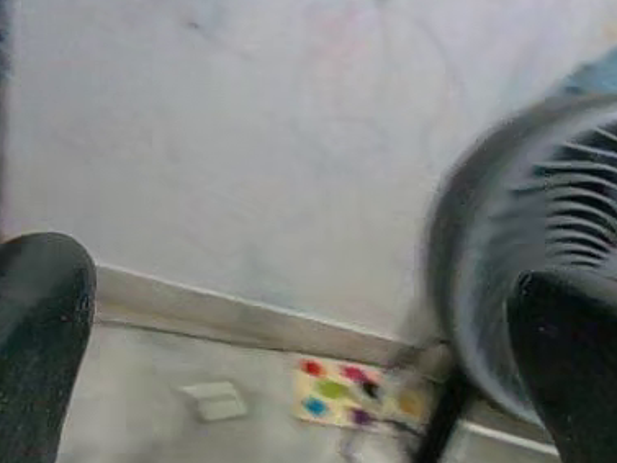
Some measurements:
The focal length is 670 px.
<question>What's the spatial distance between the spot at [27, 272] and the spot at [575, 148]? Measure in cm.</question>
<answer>42.9 cm</answer>
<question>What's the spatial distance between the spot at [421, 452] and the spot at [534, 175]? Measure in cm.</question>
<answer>35.5 cm</answer>
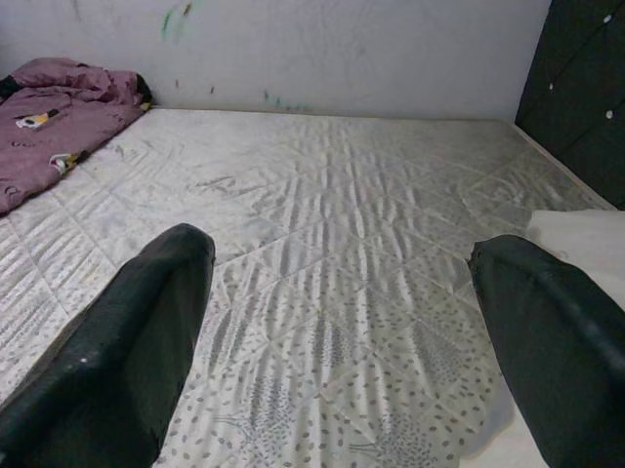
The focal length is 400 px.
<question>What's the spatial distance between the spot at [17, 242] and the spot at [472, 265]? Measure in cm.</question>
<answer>83.7 cm</answer>
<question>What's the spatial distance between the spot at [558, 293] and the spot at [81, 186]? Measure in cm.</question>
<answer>99.3 cm</answer>
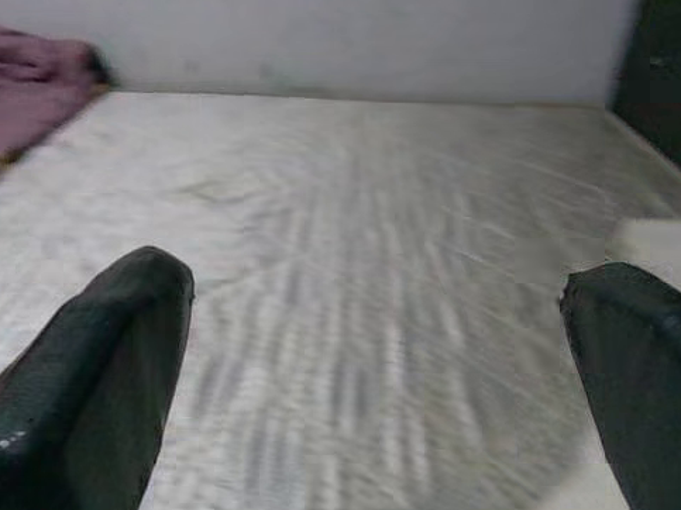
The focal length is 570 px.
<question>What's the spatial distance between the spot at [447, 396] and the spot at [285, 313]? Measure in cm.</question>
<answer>21.8 cm</answer>
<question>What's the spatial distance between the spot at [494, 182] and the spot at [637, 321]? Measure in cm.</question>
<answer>98.1 cm</answer>
